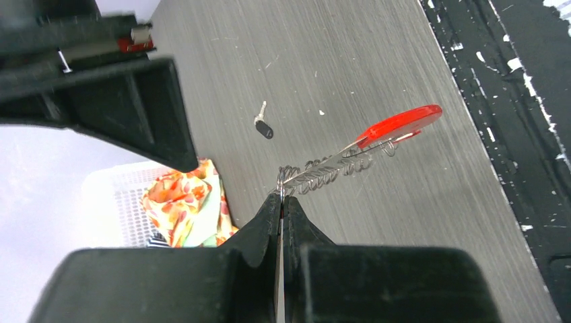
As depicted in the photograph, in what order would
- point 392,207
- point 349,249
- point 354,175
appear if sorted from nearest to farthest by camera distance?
point 349,249, point 392,207, point 354,175

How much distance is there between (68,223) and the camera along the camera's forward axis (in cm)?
64.3

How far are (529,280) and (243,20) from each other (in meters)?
0.606

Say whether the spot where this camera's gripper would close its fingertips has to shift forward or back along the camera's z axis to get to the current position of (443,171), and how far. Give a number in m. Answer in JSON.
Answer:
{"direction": "forward", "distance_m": 0.216}

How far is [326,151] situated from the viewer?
48.1 cm

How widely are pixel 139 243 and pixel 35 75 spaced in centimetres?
63.7

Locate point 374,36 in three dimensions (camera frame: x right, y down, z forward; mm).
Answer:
(125, -178, 407)

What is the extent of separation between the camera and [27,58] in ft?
0.423

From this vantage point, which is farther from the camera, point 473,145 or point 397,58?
point 397,58

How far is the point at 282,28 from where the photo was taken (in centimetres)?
51.6

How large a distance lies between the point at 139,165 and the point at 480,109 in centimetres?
63.7

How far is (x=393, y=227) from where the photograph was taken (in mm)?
416

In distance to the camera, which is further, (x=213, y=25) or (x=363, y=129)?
(x=213, y=25)

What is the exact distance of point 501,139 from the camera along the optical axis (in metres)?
0.322

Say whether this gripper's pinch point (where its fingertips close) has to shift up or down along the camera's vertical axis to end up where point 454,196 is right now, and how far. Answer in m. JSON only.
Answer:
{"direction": "down", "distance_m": 0.024}

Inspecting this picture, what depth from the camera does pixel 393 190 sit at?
41.1 centimetres

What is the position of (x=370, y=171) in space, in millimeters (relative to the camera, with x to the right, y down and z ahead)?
(126, 12, 432)

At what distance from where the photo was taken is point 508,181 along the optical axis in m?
0.321

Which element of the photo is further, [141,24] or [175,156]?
[175,156]

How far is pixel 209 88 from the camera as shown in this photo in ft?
2.242

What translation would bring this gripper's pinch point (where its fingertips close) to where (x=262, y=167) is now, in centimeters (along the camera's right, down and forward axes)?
(-4.4, -1.0, 43.8)

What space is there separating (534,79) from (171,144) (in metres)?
0.355

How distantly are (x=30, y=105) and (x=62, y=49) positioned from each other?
0.110ft

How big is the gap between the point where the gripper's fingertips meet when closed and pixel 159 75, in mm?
97

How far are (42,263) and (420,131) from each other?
751 millimetres

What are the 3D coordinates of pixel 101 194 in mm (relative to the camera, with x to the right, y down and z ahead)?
(-405, 68, 636)

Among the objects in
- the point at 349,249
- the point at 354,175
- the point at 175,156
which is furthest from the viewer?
the point at 354,175
